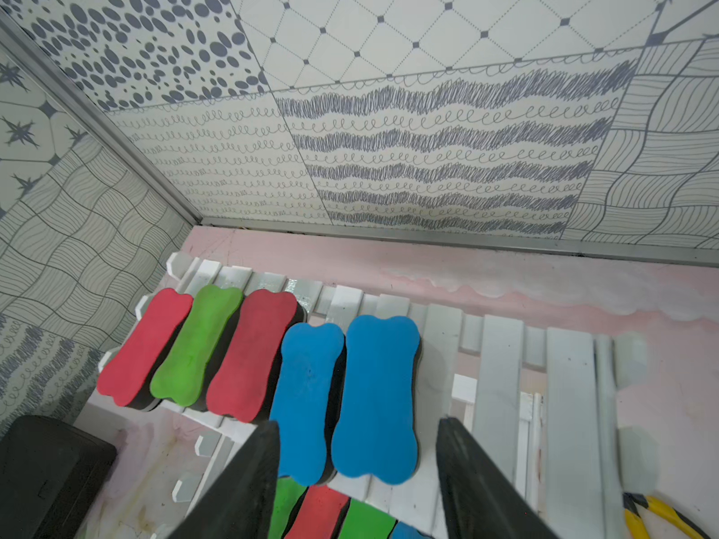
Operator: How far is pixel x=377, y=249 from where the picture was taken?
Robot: 56.2 cm.
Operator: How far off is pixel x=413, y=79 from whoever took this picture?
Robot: 35.2 cm.
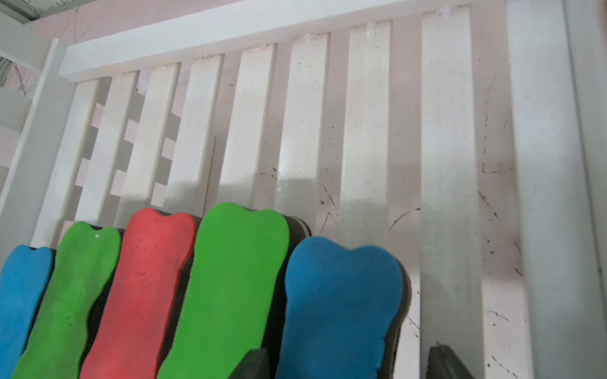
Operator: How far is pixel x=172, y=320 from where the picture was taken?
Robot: 12.6 cm.
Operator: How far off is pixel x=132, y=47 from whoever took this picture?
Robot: 19.8 cm.
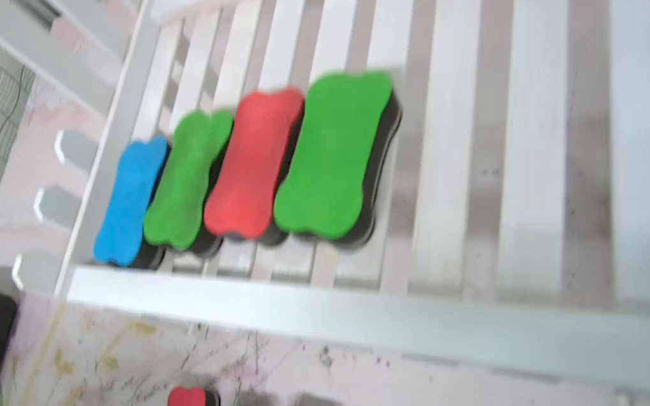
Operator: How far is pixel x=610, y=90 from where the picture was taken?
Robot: 17.7 cm.
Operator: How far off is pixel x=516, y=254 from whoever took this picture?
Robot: 16.3 cm.
